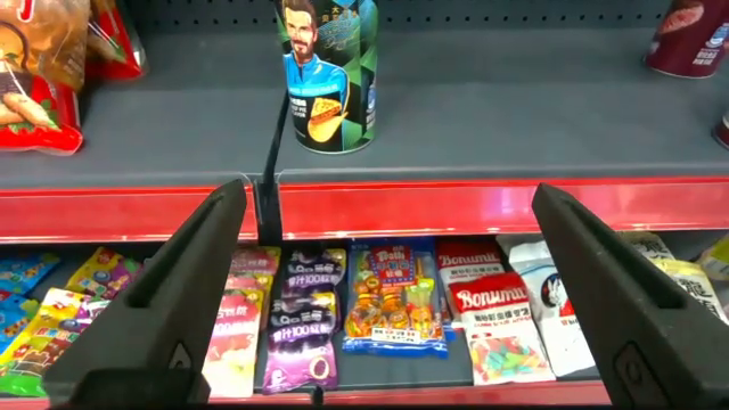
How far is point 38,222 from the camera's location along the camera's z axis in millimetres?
274

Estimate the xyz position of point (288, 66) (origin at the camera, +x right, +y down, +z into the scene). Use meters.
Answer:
(-0.051, -0.097, 0.250)

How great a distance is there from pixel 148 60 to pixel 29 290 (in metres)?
0.573

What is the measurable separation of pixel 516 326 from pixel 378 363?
228 mm

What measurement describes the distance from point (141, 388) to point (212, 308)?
36mm

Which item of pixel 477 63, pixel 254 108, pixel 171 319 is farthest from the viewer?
pixel 477 63

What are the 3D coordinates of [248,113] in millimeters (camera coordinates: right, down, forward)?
(-105, -88, 336)

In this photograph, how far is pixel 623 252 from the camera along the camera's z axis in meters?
0.092

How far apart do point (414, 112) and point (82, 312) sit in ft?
2.225

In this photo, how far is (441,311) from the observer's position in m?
0.624

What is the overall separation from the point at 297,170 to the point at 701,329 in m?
0.232

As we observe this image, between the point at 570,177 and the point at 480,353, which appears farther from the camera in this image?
the point at 480,353

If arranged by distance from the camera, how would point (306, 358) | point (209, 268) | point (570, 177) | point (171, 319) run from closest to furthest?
point (171, 319) < point (209, 268) < point (570, 177) < point (306, 358)

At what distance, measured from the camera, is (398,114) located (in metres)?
0.330

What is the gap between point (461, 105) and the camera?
0.342m

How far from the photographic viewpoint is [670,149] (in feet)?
0.944

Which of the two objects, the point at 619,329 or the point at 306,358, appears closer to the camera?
the point at 619,329

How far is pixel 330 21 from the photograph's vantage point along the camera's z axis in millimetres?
220

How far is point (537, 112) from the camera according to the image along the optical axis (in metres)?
0.333

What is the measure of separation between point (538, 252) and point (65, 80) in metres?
0.697

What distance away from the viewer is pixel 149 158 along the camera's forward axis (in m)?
0.288

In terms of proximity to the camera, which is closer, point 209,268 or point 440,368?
point 209,268

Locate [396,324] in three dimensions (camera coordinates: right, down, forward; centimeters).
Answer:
(5.1, 18.1, 59.9)
